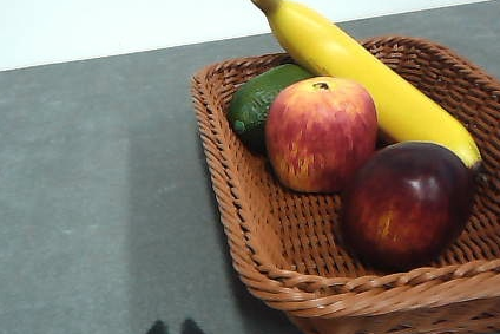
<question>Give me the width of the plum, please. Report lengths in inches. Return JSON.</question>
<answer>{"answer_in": 2.7}</answer>
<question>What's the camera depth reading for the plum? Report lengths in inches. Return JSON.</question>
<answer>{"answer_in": 10.0}</answer>
